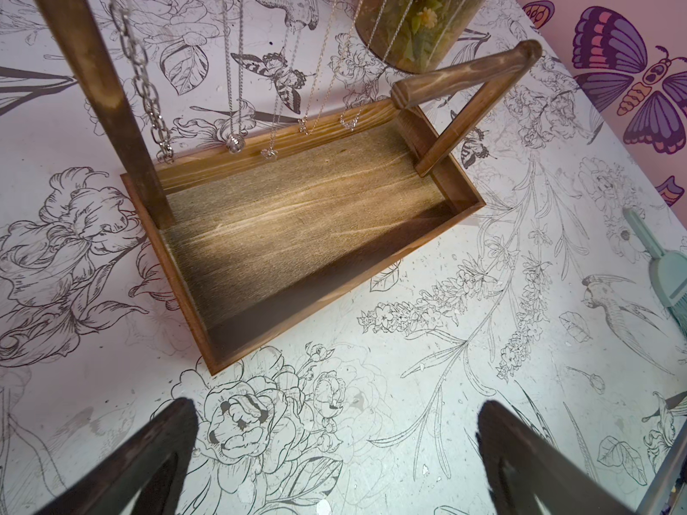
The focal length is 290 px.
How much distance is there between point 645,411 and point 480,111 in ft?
1.227

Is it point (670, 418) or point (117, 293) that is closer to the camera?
point (117, 293)

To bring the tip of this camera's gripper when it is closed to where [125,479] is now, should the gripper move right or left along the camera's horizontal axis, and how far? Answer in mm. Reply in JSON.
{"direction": "left", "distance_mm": 48}

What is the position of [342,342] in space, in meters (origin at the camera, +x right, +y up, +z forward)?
(-0.001, -0.070, 0.255)

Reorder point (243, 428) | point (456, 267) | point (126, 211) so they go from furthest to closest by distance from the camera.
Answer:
point (456, 267) → point (126, 211) → point (243, 428)

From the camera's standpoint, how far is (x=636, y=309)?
1.301 ft

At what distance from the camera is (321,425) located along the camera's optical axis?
0.750 feet

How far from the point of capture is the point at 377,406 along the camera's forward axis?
9.73 inches

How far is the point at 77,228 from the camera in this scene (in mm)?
217

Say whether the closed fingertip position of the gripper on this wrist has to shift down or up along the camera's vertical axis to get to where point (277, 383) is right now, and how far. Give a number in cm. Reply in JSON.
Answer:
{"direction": "down", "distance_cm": 4.4}

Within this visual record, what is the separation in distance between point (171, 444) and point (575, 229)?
19.97 inches

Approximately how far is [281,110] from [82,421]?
29.9 centimetres

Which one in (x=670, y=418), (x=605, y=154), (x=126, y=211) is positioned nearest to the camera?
(x=126, y=211)

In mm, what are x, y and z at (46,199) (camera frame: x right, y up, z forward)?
(-228, 41, 216)

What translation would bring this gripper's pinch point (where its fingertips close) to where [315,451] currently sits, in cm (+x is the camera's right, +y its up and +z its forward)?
(-2.0, -8.9, 12.5)

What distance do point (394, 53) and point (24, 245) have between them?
0.428 m

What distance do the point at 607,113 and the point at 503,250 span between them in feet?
1.566

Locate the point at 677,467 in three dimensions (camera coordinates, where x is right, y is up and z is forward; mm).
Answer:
(367, -216, 328)

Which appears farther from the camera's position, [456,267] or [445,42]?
[445,42]

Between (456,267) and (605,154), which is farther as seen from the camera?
(605,154)

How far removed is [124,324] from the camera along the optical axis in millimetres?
208

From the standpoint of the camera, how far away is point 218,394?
213 mm

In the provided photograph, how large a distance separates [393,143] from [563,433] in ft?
1.115

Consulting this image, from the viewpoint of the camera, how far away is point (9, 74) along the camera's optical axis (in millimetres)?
235

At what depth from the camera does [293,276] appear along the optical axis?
10.08 inches

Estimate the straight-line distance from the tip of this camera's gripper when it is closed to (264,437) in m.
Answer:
0.151

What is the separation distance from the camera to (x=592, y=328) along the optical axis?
14.10 inches
